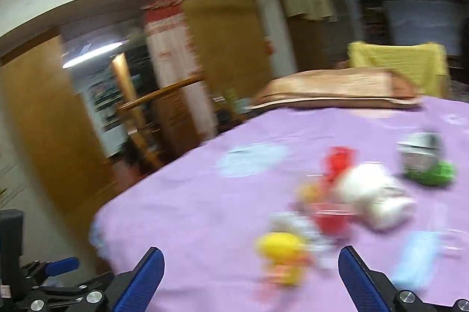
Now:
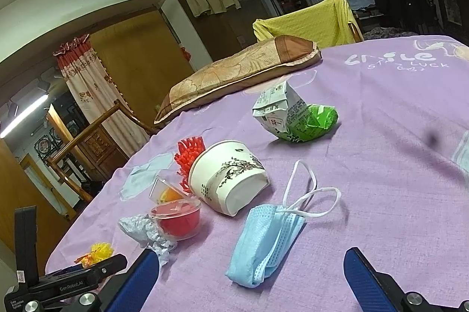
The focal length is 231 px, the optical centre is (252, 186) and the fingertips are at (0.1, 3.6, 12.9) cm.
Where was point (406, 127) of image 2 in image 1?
out of view
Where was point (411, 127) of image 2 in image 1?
out of view
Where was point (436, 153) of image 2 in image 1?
out of view
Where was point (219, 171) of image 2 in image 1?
[377, 189]
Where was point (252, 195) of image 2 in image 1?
[399, 218]
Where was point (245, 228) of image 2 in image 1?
[410, 245]
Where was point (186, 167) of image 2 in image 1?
[336, 173]
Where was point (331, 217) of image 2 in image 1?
[459, 252]
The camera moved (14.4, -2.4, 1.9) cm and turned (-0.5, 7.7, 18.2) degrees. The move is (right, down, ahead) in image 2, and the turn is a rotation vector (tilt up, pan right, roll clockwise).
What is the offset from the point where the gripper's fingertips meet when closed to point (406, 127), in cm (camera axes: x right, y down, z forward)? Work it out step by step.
In image 1: out of view, so can't triangulate
Estimated depth: about 20.6 cm
Right of the camera: about 16.9 cm
Down from the camera: about -6.5 cm
From the fingertips = (right, down, depth) - fingertips = (16.9, -6.5, 20.6) - (0.1, 3.6, 12.9) = (16.8, -10.1, 7.7) cm
If I closed now, would that point be between the fingertips? no
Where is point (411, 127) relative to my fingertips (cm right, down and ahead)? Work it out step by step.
In image 1: out of view, so can't triangulate
Estimated depth: about 20.4 cm
Right of the camera: about 17.5 cm
Down from the camera: about -6.5 cm
From the fingertips = (right, down, depth) - fingertips = (17.5, -6.5, 20.4) - (0.1, 3.6, 12.9) = (17.4, -10.1, 7.5) cm
If I closed now, would that point be between the fingertips? no
